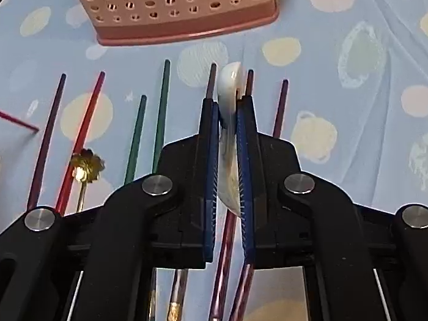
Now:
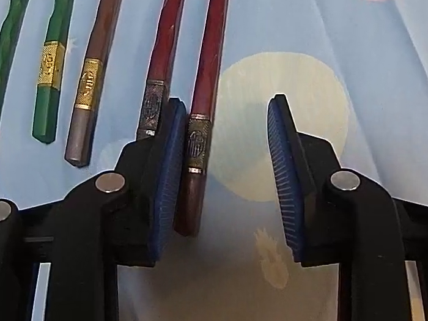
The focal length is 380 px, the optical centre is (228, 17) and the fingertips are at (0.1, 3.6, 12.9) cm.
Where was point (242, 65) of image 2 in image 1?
[261, 307]
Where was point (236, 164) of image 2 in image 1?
out of view
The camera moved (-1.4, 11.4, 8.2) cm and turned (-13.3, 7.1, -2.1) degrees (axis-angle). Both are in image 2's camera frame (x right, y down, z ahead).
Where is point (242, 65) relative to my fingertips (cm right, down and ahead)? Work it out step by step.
Same point in image 1: (261, 307)
Lens distortion: too large to triangulate
Estimated depth ≈ 13.6 cm
Right of the camera = (x − centre x) × depth ÷ focal length = (242 − 228) × 13.6 ÷ 380 = 0.5 cm
Down from the camera = (y − centre y) × depth ÷ focal length = (65 − 17) × 13.6 ÷ 380 = 1.7 cm
From the fingertips = (right, down, depth) − fingertips = (0.5, 1.7, 13.6) − (0.1, 3.6, 12.9) = (0.4, -1.9, 0.7) cm
If I closed now, would that point be between the fingertips? maybe
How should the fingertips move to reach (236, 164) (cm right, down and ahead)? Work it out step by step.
Same point in image 1: out of view, so can't triangulate
Estimated depth ≈ 11.7 cm
Right of the camera ≈ 0.3 cm
Down from the camera ≈ 4.8 cm
From the fingertips = (right, down, depth) − fingertips = (0.3, 4.8, 11.7) − (0.1, 3.6, 12.9) = (0.2, 1.2, -1.2) cm
If I closed now, would that point be between the fingertips? yes
